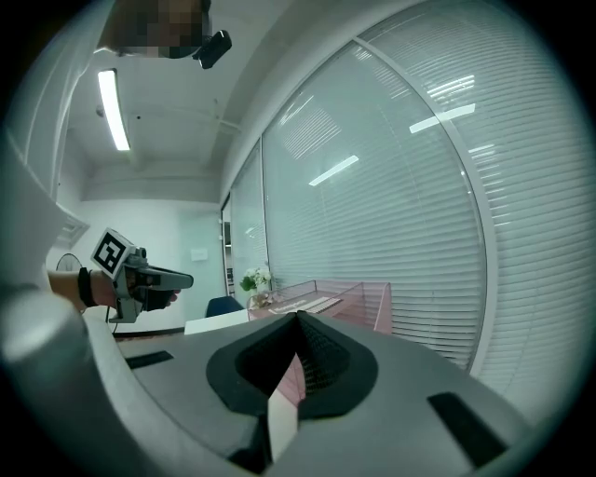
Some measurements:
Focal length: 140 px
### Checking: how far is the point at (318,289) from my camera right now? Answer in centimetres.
The depth is 59.6 centimetres.

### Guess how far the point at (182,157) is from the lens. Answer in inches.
Looks like 94.3 inches.

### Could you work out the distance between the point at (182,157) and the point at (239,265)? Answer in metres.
The distance is about 3.012 metres.

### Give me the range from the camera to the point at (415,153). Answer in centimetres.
The point at (415,153) sits about 33.3 centimetres away.

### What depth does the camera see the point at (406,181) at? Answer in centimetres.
It's 36.9 centimetres away.

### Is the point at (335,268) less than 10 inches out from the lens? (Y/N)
N

